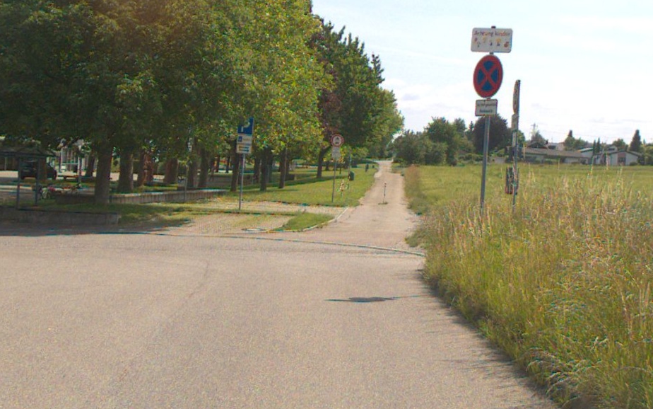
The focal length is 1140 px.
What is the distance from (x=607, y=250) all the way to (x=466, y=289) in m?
5.24

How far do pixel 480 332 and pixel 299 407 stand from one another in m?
4.28

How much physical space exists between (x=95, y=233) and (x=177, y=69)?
6519mm

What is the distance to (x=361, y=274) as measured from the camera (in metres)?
19.3

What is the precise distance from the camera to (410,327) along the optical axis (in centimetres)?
1224

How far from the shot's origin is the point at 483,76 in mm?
16316

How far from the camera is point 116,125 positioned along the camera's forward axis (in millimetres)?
38465

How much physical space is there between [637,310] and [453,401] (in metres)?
1.61

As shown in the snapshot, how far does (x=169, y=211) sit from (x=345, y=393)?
3417 centimetres

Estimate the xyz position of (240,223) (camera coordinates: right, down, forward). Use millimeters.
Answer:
(-2909, 634, 38774)

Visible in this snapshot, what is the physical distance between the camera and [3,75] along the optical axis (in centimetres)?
3625

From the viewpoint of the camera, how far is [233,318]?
42.7ft

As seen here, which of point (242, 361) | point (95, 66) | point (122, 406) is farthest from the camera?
point (95, 66)

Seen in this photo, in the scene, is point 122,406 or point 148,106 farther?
point 148,106

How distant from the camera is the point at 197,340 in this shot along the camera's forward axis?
11297 mm

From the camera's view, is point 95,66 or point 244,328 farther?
point 95,66

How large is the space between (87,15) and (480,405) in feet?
99.2

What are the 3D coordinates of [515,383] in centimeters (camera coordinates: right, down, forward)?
(148, 132, 890)

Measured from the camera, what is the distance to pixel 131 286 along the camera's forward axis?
16926mm

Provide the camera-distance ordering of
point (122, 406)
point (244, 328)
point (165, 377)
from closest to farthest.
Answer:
point (122, 406) → point (165, 377) → point (244, 328)

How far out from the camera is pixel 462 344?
10958mm

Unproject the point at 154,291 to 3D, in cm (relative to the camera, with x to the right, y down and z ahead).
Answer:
(-245, 118, 1632)

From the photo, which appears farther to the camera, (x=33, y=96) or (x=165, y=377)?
(x=33, y=96)
